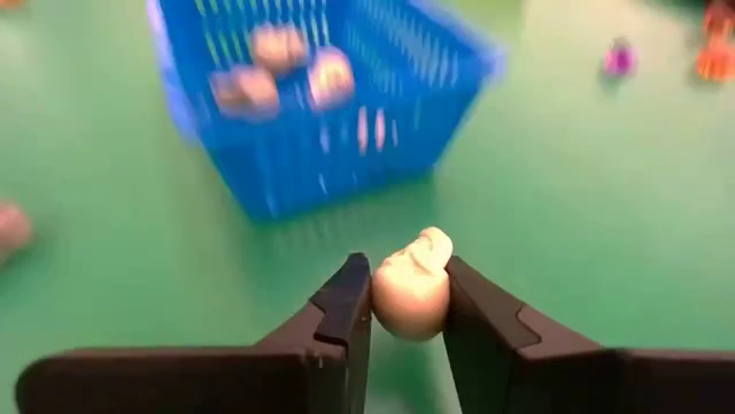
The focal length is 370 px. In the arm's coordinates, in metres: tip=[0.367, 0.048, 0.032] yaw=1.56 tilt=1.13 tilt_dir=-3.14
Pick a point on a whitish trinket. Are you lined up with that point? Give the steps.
Whitish trinket: at (415, 286)
Where the gripper would land, going straight down: (405, 271)
Gap right in the picture ≈ 0.001 m
Gap up in the picture ≈ -0.014 m
Picture right, in the arm's axes = (cos(yaw), sin(yaw)) = (cos(1.56), sin(1.56)) = (0.011, 1.000)
Picture up, in the arm's axes = (-sin(yaw), cos(yaw)) = (-1.000, 0.011)
Move = gap right · picture right + gap up · picture up = 0.001 · (0.011, 1.000) + (-0.014) · (-1.000, 0.011) = (0.014, 0.001) m
New position = tip + move = (0.367, 0.048) + (0.014, 0.001) = (0.381, 0.049) m
Length of the move = √(0.014² + 0.001²) = 0.014 m
Lined up (within 0.02 m)? 0.014 < 0.02, so yes
